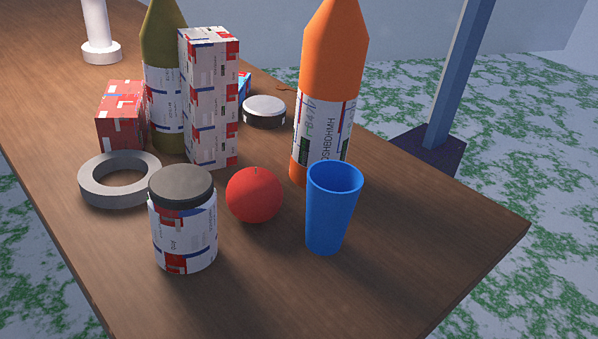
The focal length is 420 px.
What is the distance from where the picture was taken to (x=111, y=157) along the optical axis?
62.9cm

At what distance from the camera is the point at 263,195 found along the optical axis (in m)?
0.535

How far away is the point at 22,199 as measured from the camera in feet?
6.122

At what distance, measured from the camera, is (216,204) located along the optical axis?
473 mm

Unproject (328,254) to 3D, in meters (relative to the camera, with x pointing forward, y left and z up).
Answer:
(0.541, -0.038, -0.111)

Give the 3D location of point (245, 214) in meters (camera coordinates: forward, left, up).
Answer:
(0.541, 0.069, -0.058)

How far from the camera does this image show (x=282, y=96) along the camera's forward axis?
91.4cm

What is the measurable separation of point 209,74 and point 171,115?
0.395 feet

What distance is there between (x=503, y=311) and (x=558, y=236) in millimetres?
657

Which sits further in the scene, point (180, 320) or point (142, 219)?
point (142, 219)

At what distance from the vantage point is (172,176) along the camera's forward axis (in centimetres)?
45.9

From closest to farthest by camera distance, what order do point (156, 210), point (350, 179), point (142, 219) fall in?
point (156, 210), point (350, 179), point (142, 219)

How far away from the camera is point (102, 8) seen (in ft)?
2.955

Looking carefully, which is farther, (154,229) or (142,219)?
(142,219)

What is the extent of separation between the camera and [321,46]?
0.524m

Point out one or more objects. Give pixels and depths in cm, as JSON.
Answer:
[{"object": "can", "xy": [264, 111], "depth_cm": 77.2}, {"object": "cup", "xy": [330, 205], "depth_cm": 48.1}, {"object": "box", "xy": [123, 116], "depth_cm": 62.4}]

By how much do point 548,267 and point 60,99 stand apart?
197.8 centimetres

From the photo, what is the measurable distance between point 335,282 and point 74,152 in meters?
0.468
